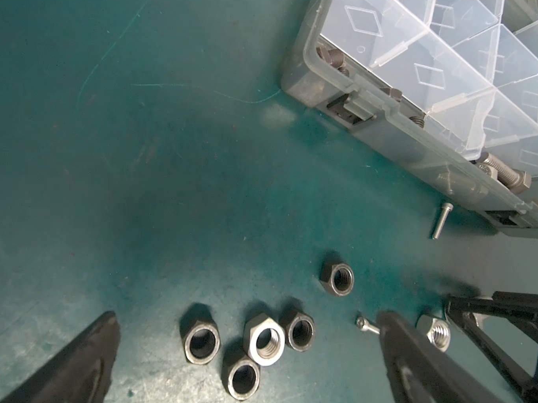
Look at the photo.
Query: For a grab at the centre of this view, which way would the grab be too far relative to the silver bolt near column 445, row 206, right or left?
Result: left
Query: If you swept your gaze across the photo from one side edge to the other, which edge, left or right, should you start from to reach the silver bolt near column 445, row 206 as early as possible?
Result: right
